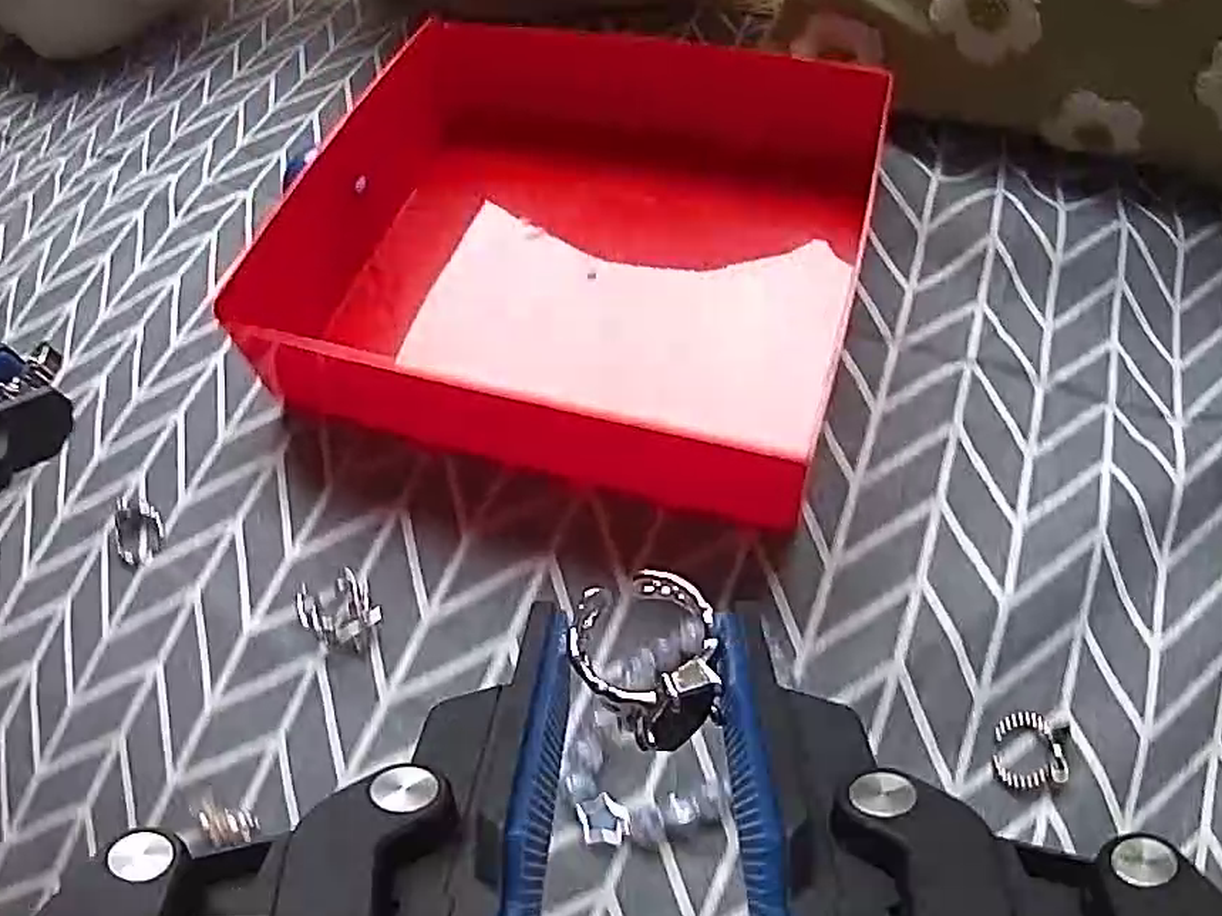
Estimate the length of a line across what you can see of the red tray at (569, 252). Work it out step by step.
Real span ≈ 21.4 cm
Edge pixels: (302, 174), (849, 306)
Span in pixels = sqrt((849 - 302)^2 + (306 - 174)^2) = 563 px
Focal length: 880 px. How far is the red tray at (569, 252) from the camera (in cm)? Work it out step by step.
Depth = focal length * real span / span in pixels = 880 * 21.4 / 563 = 33.4 cm
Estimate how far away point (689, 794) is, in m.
0.231
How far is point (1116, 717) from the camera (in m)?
0.225
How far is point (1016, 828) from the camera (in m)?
0.213
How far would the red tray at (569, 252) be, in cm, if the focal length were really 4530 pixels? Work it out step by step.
Depth = focal length * real span / span in pixels = 4530 * 21.4 / 563 = 172.2 cm
